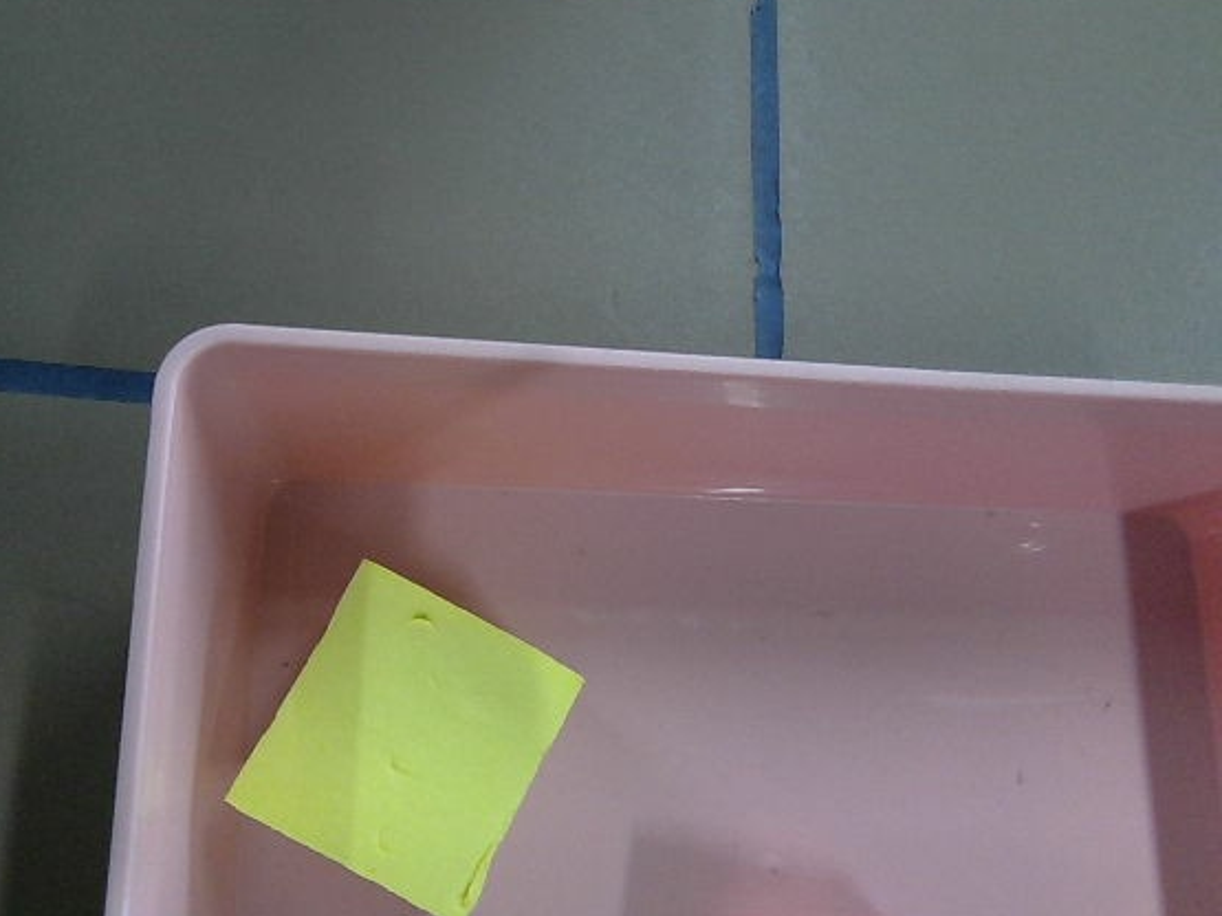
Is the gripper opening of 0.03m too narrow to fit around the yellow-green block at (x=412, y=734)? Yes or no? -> yes
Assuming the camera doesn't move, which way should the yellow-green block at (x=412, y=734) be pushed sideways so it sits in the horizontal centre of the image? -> right
